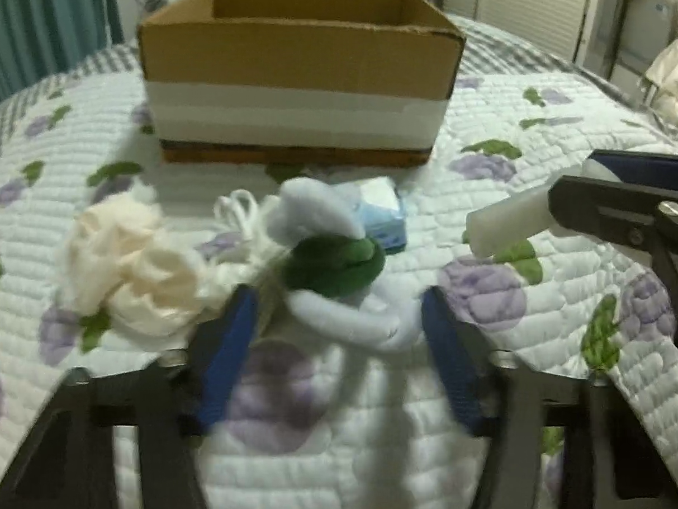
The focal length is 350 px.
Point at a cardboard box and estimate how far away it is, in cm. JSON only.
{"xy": [301, 63], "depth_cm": 19.2}
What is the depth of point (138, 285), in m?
0.138
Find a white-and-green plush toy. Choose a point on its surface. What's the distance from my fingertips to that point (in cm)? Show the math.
Where the fingertips would meet: pixel (336, 294), depth ≈ 13.1 cm
White-and-green plush toy: pixel (333, 271), depth ≈ 11.3 cm
Forward = object depth - fingertip depth = 11.3 - 13.1 = -1.8 cm
Right of the fingertips ≈ -0.1 cm
Down from the fingertips ≈ -1.3 cm
Distance = sqrt(forward^2 + right^2 + down^2) = sqrt((-1.8)^2 + (-0.1)^2 + (-1.3)^2) = 2.2 cm
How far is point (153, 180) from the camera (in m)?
0.226
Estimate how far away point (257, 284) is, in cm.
13.1
